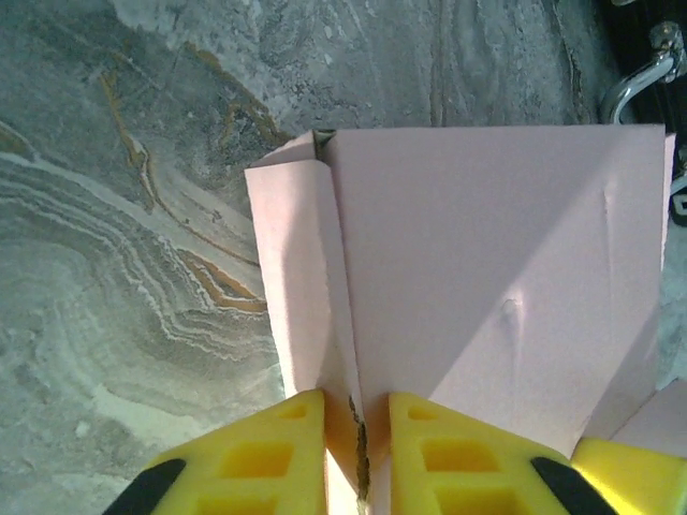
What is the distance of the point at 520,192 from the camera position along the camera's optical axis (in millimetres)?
119

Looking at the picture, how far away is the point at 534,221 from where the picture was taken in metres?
0.125

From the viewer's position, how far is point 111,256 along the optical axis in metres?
0.082

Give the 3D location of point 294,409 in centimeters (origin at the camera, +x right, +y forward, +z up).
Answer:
(-1.0, 8.1, -2.9)

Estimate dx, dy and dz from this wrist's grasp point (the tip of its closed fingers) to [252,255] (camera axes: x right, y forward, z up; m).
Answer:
(-0.025, 0.009, 0.036)

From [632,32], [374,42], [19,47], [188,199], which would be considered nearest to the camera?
[19,47]

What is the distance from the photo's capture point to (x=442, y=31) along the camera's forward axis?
0.140 meters

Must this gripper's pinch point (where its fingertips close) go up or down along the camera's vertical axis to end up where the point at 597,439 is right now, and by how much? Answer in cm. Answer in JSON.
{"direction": "down", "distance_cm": 3.8}

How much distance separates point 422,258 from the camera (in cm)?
9.5

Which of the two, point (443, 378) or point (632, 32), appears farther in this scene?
point (632, 32)

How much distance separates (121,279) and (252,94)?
0.050 meters

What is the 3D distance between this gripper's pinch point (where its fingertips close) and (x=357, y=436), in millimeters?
7

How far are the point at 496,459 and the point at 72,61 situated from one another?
0.323 feet

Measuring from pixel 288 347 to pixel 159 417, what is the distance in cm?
3.2

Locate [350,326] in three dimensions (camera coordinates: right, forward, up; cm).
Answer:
(0.0, 8.4, -1.4)

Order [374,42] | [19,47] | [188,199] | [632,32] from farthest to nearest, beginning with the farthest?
[632,32] → [374,42] → [188,199] → [19,47]

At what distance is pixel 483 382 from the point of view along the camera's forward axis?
0.116 metres

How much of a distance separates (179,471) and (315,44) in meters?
0.099

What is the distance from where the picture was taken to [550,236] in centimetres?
13.2

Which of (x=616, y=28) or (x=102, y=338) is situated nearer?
(x=102, y=338)

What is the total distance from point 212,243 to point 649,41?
24.2 centimetres

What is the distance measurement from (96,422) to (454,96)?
0.462 feet

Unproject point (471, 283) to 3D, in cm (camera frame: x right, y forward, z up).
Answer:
(3.2, 10.8, -0.7)

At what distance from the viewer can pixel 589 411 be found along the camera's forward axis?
6.69 inches

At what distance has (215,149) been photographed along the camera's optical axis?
93 mm

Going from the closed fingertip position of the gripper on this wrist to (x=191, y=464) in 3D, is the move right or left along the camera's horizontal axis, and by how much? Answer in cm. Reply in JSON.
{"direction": "left", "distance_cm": 2.5}

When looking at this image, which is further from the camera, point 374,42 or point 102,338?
point 374,42
